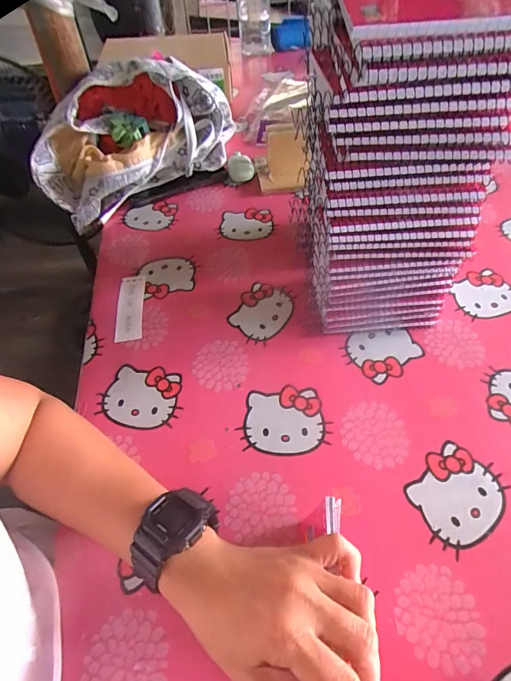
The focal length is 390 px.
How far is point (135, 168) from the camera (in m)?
0.543
